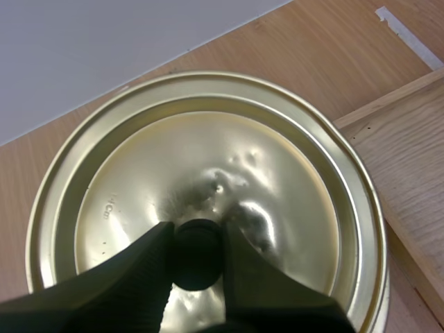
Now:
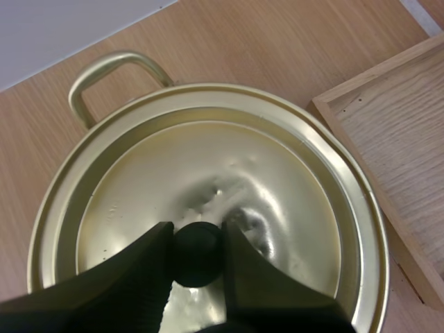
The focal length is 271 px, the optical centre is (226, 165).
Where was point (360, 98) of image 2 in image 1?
[369, 127]
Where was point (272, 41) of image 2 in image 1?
[286, 76]
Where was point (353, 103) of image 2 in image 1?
[362, 130]
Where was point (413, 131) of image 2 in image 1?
[422, 156]
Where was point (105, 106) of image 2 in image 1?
hidden
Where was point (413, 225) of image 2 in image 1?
[427, 247]
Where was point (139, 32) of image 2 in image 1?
[168, 71]
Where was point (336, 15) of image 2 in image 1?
[344, 54]
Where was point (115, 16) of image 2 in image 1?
[149, 57]
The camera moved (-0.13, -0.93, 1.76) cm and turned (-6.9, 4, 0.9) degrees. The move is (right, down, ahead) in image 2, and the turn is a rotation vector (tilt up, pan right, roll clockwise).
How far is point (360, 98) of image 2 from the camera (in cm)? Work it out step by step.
In image 1: (369, 127)
Lens distortion: small
With the camera's turn undone = (369, 127) rotated by (6.9, -4, -0.9) degrees = (348, 93)
Parallax in x = 348 - 360 = -12 px
Pixels from centre = 348 - 226 = 122 px
Depth = (focal length × move right - pixels from centre × move ahead) / parallax = (271 × (-0.13) - 122 × 1.76) / (-12) = (-35.23 - 214.72) / (-12) = -249.95 / (-12) = 20.8 cm
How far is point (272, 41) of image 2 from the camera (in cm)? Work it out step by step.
In image 1: (286, 76)
Lens distortion: small
With the camera's turn undone = (286, 76) rotated by (6.9, -4, -0.9) degrees = (267, 39)
Parallax in x = 267 - 272 = -5 px, too small to triangulate
Estimated depth ≈ 23.0 cm
